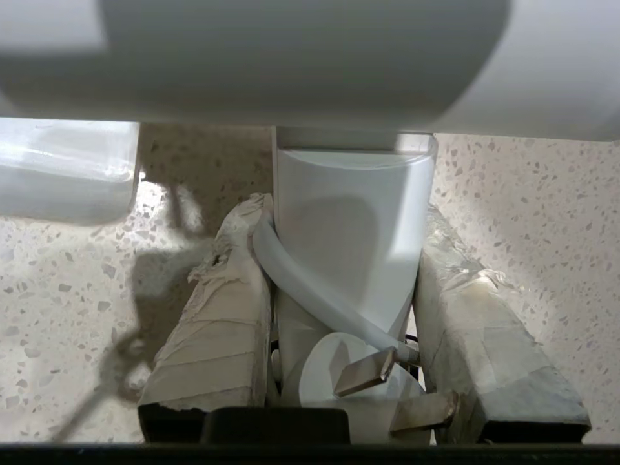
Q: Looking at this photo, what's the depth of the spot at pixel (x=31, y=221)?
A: 15.7 cm
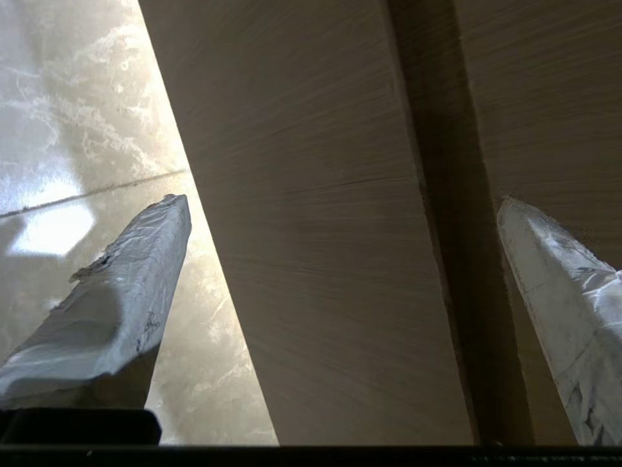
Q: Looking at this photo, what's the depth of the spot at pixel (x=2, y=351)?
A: 42.9 cm
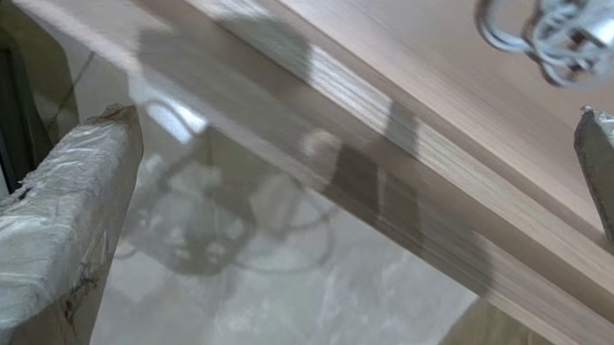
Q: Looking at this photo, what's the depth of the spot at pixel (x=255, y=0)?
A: 36.8 cm
